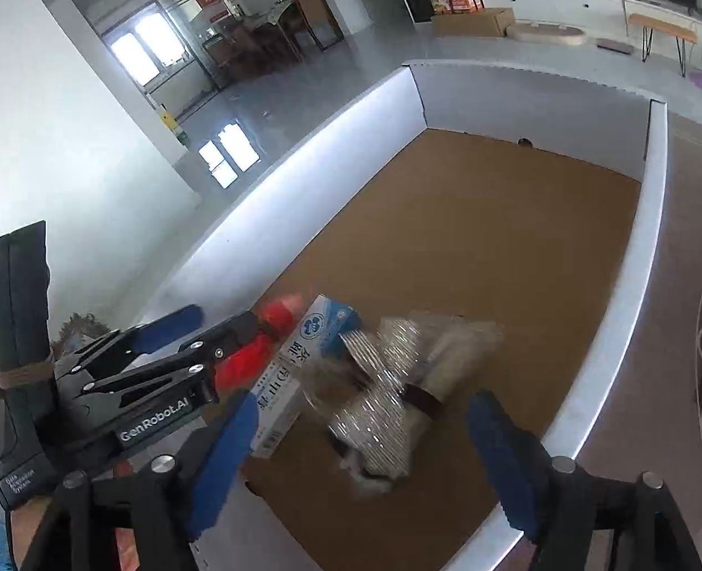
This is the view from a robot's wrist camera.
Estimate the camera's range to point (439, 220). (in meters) The distance between the lens and point (439, 220) is 0.306 meters.
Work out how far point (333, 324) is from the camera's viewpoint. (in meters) From where the picture was taken, point (333, 324) is about 0.252 meters away.
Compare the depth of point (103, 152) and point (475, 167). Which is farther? As for point (103, 152) and point (475, 167), the farther away is point (103, 152).
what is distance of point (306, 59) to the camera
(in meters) Point (306, 59) sits 3.449 meters from the camera.
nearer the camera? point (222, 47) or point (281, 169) Depth-wise, of point (222, 47) and point (281, 169), the nearer is point (281, 169).
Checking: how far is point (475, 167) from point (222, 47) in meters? Straight-line distance, point (475, 167) to point (222, 47): 4.877 meters.
